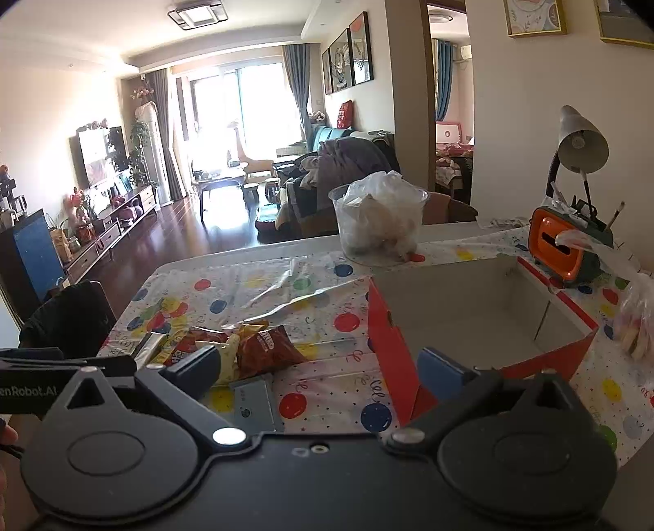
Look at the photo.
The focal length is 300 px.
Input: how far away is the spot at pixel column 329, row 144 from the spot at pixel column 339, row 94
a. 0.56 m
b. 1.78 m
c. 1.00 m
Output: b. 1.78 m
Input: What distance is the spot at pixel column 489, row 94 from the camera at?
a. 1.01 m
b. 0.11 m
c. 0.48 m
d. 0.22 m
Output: a. 1.01 m
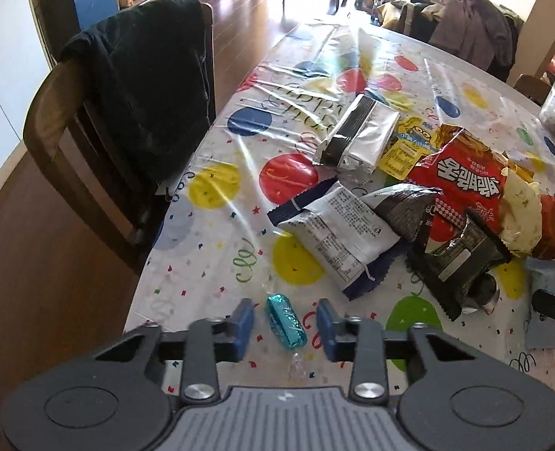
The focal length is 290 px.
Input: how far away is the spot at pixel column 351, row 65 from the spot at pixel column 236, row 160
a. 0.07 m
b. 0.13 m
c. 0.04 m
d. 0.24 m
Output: d. 0.24 m
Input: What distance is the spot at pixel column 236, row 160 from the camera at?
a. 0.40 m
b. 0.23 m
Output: b. 0.23 m
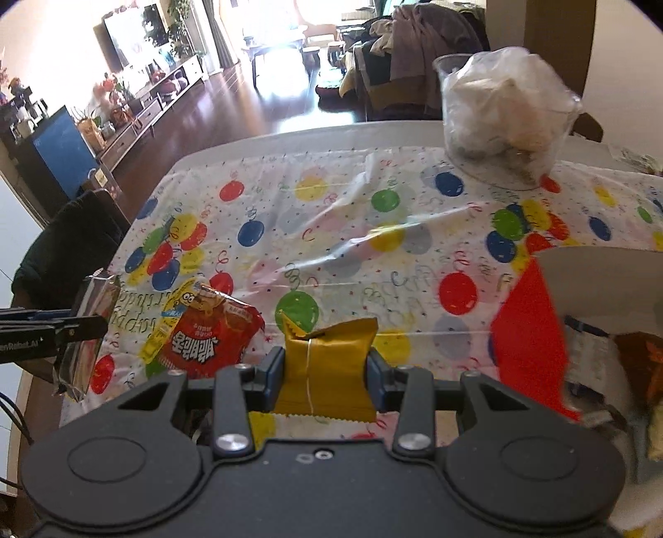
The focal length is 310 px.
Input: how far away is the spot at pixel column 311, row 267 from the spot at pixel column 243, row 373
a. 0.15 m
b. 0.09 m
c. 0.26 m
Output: c. 0.26 m
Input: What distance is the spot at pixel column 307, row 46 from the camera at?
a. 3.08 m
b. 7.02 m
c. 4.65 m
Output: a. 3.08 m
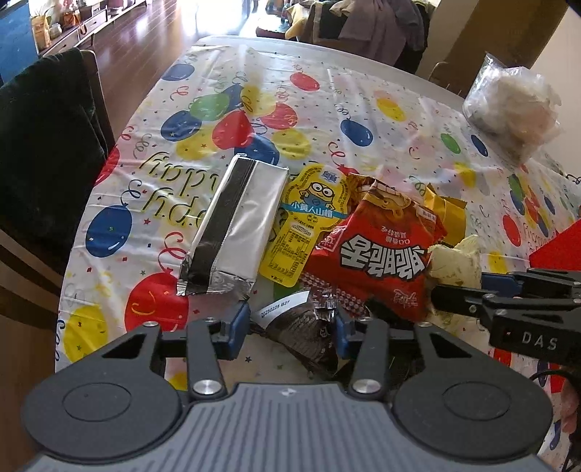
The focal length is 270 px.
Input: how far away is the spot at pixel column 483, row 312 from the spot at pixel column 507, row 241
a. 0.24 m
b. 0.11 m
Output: a. 0.24 m
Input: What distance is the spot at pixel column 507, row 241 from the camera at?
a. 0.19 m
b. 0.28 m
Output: b. 0.28 m
